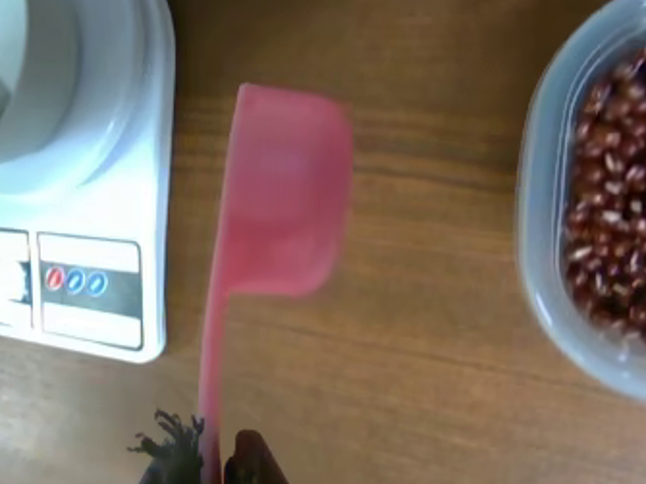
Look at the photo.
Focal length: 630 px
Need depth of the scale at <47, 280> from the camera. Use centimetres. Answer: 31.7 centimetres, roughly.
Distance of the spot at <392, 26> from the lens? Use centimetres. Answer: Looks like 27.5 centimetres.
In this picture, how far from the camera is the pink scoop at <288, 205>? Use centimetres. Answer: It's about 11.8 centimetres away.
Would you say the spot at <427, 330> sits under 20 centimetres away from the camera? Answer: No.
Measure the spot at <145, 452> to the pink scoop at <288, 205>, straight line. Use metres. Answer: Somewhere around 0.250 metres.
